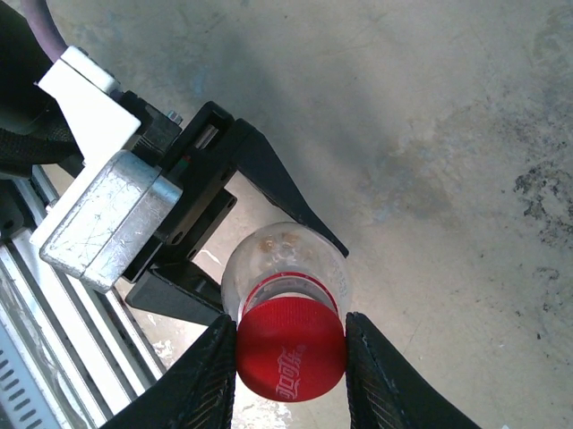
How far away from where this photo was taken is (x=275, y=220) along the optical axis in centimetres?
34.1

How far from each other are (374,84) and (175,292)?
0.281 meters

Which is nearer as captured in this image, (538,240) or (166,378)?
(166,378)

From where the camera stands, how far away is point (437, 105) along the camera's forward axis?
0.342 meters

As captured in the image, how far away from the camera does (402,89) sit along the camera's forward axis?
0.344 metres

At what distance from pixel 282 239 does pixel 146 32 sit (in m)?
0.329

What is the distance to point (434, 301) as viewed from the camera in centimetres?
32.9

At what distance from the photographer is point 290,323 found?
0.091 m

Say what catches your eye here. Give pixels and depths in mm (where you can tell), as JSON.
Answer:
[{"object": "bright red bottle cap", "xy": [291, 358], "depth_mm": 90}, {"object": "clear bottle", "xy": [285, 255]}]

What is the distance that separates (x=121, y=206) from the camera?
0.107 metres

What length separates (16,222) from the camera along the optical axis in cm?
34.8

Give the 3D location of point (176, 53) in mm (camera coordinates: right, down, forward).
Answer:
(-113, -164, 358)

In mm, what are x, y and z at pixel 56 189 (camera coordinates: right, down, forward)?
(-236, -23, 356)

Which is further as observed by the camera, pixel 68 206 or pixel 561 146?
pixel 561 146

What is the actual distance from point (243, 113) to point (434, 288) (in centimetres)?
25.2

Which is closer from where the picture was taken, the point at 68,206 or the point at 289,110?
the point at 68,206

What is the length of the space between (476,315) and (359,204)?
0.151 meters

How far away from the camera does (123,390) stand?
0.338 metres
